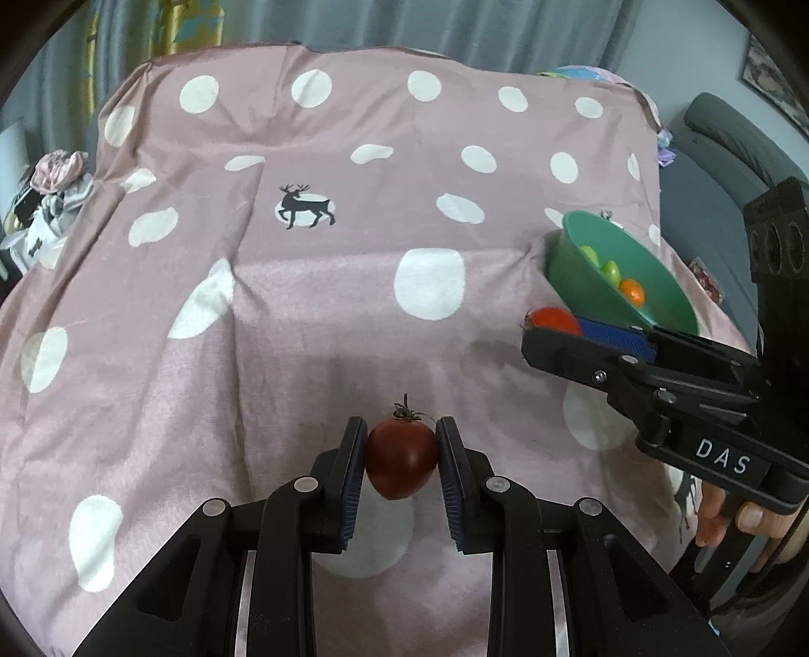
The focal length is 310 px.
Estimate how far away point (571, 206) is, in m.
0.502
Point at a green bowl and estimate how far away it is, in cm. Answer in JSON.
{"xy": [574, 277], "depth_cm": 25.2}
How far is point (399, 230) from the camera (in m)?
0.317
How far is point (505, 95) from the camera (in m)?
0.459
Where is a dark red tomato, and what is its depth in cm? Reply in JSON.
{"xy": [400, 448], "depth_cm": 10.3}
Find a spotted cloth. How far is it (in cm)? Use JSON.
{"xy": [203, 338], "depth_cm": 16.7}
